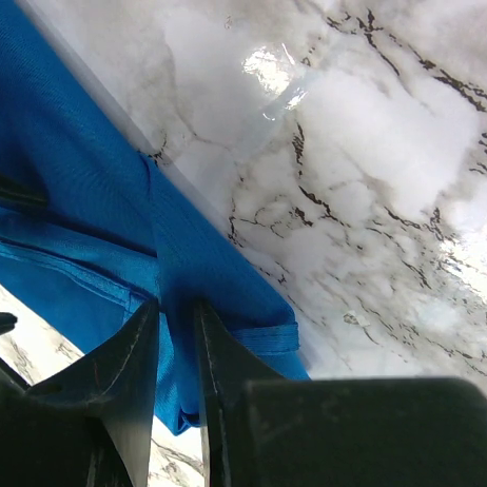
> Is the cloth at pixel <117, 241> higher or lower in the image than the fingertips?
higher
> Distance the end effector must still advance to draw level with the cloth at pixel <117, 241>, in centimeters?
2 cm
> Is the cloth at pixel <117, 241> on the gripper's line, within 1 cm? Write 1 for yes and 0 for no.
0
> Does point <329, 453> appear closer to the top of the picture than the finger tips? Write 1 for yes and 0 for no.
0
